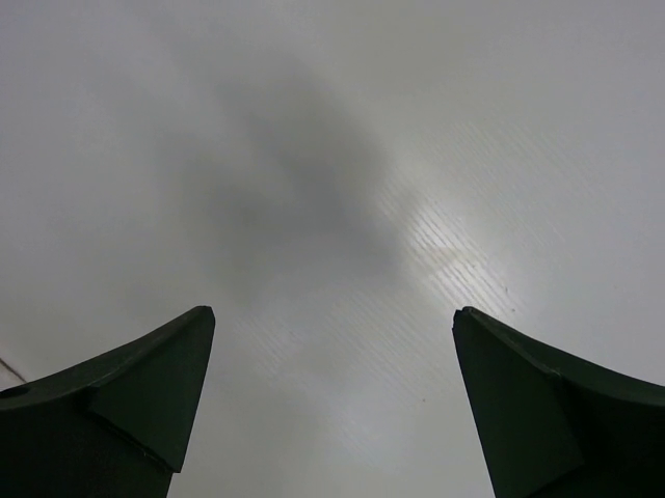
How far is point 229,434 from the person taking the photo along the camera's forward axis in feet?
1.109

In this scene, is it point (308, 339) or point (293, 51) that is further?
point (308, 339)

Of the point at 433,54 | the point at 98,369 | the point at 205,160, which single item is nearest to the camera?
the point at 98,369

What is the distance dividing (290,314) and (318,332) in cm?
2.6

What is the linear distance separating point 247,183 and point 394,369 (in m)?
0.182

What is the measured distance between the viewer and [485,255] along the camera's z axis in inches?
11.87

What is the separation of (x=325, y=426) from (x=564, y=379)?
0.931ft

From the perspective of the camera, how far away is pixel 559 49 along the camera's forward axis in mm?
275

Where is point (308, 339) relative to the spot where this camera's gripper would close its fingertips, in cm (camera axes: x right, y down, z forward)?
(-2.2, 4.5, 17.1)

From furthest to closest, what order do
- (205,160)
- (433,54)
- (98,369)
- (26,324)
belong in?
(26,324) > (205,160) > (433,54) > (98,369)

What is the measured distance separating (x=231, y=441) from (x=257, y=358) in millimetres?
79

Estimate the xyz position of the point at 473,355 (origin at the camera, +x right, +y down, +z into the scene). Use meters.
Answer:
(0.042, 0.032, 0.128)

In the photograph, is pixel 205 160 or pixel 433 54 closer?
pixel 433 54

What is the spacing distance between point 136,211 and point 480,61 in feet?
0.894

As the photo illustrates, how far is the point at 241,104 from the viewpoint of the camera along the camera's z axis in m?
0.293

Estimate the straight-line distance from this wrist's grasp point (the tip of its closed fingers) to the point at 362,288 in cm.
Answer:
16.3

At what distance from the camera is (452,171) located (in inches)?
11.52

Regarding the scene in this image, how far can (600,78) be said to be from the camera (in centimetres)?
27.7

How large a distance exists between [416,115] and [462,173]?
53mm

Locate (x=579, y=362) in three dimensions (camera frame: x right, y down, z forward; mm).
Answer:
(54, 25, 92)

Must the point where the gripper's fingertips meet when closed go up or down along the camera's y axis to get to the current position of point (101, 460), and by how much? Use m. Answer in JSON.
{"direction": "down", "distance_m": 0.018}

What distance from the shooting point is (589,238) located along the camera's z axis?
0.295 m

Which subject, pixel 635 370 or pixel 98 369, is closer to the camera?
pixel 98 369

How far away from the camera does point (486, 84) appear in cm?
28.2

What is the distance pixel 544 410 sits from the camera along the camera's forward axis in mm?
84

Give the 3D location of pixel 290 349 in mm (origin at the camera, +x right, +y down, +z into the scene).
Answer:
(-39, 75, 322)

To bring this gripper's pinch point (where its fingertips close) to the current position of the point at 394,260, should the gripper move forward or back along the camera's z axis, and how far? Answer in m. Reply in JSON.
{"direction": "forward", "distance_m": 0.157}
